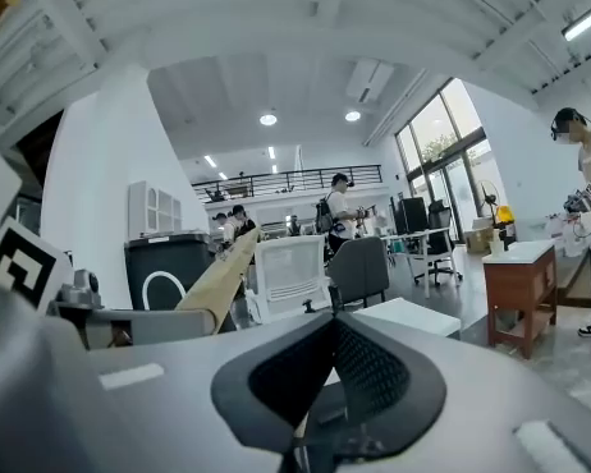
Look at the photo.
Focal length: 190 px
The image puts pixel (280, 189) at a depth of 682 cm.
The distance from pixel (401, 154) to pixel (439, 76) is 287 cm.
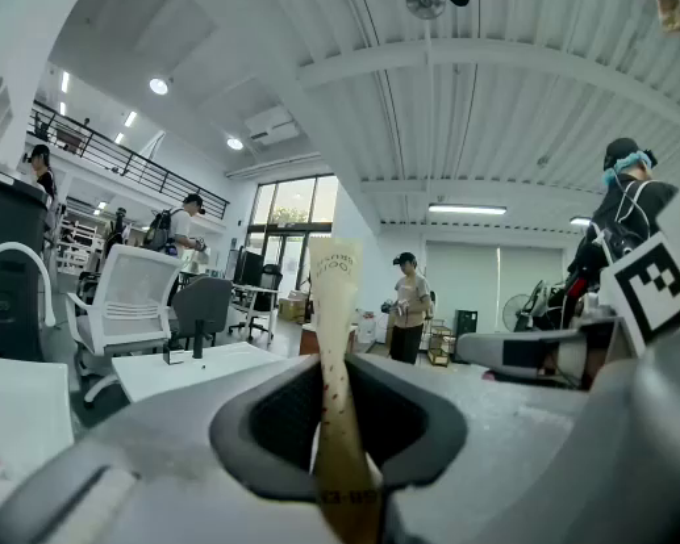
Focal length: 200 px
The image puts pixel (371, 75) at a depth of 112 cm.
The distance from pixel (165, 263) to pixel (207, 217) is 581 cm.
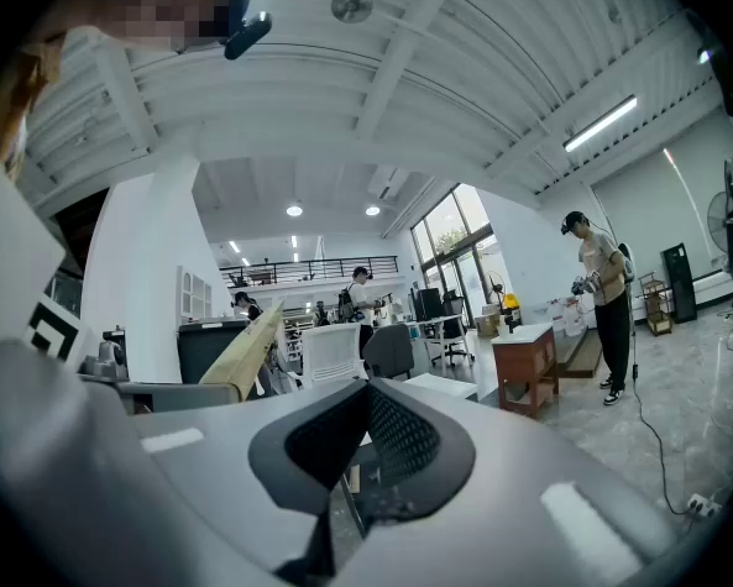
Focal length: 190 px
The image puts pixel (423, 140) at a depth of 150 cm.
The distance from pixel (258, 242) to pixel (423, 140) is 659 cm.
